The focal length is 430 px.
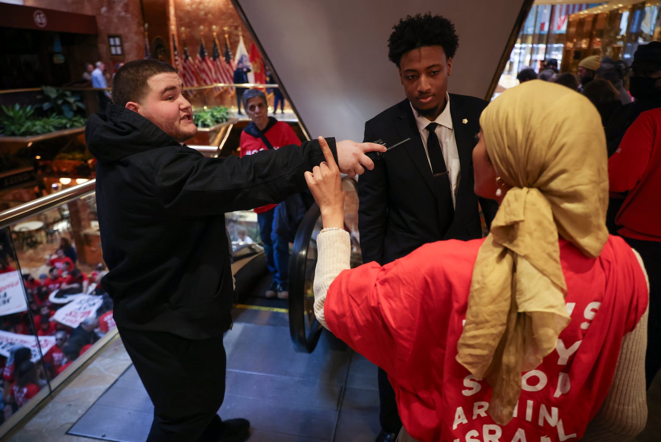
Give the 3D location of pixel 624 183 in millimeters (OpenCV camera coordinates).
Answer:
(1381, -175, 2033)

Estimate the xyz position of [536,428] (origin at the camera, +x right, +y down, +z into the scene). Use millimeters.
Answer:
(486, 490, 1025)

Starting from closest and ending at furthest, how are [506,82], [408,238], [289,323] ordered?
1. [408,238]
2. [289,323]
3. [506,82]

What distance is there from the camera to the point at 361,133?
3.43 m

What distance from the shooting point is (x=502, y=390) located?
92cm

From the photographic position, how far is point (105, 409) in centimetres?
242

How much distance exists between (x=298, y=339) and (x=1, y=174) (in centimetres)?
843

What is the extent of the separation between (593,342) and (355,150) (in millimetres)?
808

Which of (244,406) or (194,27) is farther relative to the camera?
(194,27)

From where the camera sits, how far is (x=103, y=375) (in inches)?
105

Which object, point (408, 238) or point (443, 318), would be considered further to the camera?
point (408, 238)

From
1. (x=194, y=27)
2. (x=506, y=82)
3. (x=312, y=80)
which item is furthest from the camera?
(x=194, y=27)

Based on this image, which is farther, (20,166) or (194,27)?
(194,27)

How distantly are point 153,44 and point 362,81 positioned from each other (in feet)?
37.3

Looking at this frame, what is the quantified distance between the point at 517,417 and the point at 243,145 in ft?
9.68

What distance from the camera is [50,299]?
2.64m

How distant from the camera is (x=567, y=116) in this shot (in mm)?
788

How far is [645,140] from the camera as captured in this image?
196 centimetres

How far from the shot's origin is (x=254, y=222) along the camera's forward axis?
16.7ft

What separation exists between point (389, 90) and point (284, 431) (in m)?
2.26

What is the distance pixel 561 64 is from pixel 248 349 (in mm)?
5654

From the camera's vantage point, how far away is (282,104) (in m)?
11.6

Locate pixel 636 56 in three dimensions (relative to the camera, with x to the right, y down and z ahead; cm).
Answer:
(149, -80, 211)
